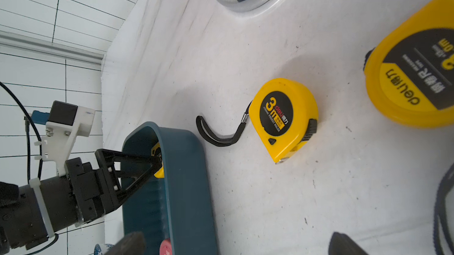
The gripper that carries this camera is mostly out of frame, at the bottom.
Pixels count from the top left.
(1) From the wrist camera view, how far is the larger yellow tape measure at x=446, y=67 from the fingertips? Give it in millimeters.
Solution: 128 mm
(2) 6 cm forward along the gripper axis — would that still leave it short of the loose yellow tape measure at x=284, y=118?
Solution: yes
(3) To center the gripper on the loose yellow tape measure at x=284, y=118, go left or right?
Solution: right
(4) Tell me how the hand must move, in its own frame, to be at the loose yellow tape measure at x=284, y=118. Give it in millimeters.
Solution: 37 mm to the right, then 22 mm up, then 87 mm forward
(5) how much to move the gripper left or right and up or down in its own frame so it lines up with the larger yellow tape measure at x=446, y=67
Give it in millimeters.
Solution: 102 mm to the right, then 68 mm up
